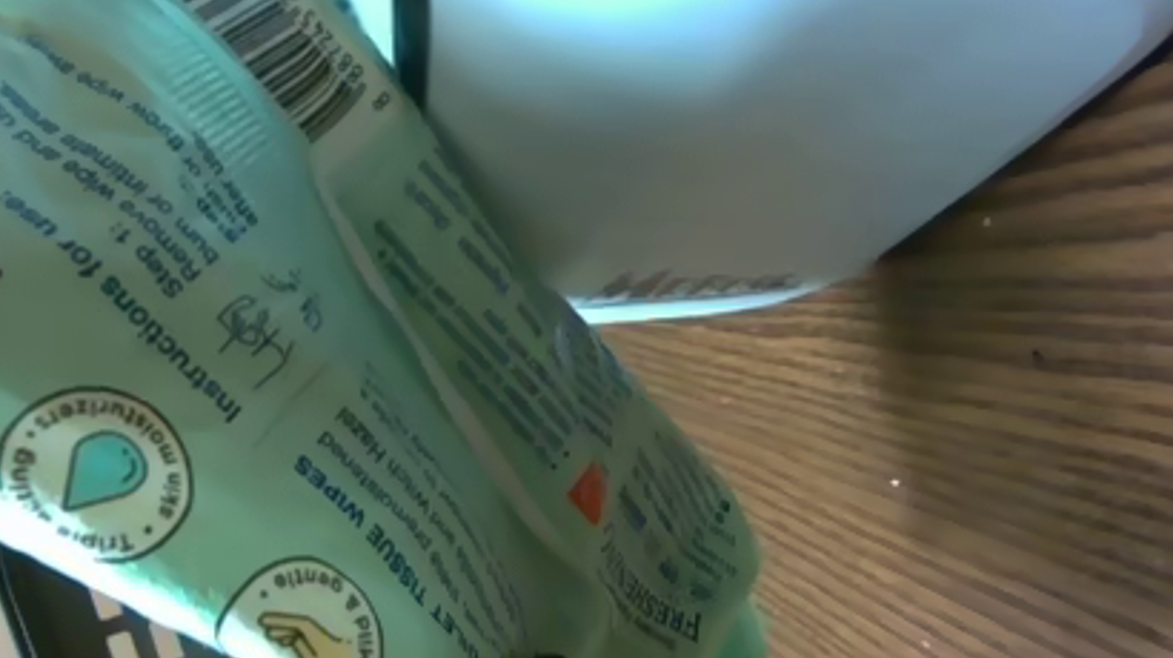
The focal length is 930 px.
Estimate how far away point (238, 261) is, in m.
0.073
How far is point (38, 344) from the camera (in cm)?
6.6
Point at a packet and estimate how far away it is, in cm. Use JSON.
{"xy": [64, 247], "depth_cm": 6.7}
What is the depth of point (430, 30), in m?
0.079
